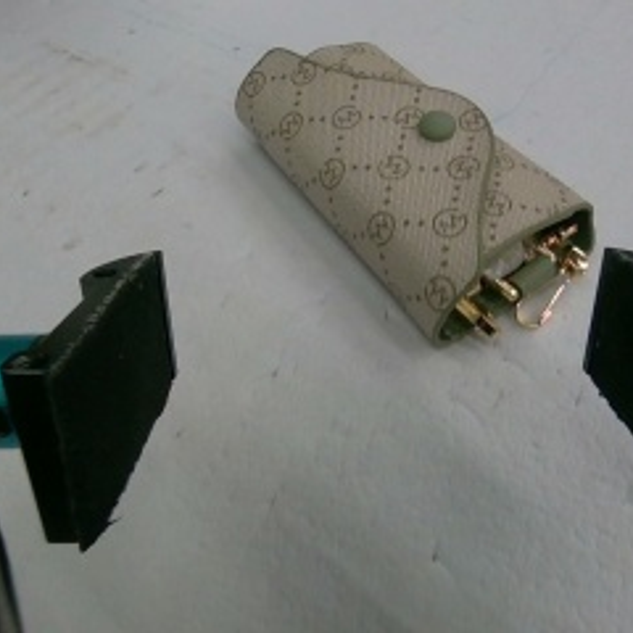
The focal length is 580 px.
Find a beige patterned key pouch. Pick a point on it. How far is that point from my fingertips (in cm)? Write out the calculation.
Where the fingertips would meet: at (379, 349), depth ≈ 11.2 cm
Beige patterned key pouch: at (457, 217), depth ≈ 14.0 cm
Forward = object depth - fingertip depth = 14.0 - 11.2 = 2.8 cm
Right of the fingertips ≈ 2.1 cm
Down from the fingertips ≈ -3.1 cm
Total distance = sqrt(forward^2 + right^2 + down^2) = sqrt(2.8^2 + 2.1^2 + (-3.1)^2) = 4.7 cm
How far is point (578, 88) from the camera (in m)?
0.223
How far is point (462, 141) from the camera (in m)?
0.154
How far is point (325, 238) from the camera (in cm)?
17.7
